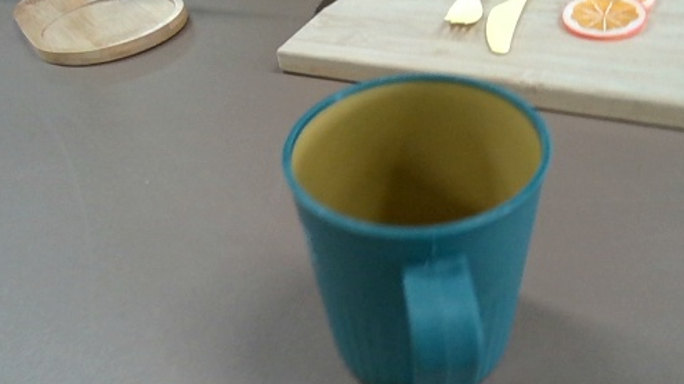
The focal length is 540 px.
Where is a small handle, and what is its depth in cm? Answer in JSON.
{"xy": [441, 294], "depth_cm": 13.7}
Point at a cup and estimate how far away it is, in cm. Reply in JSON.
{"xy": [416, 170], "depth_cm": 21.0}
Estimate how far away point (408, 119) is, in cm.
19.6
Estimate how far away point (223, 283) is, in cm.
26.3
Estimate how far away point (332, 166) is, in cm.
19.0
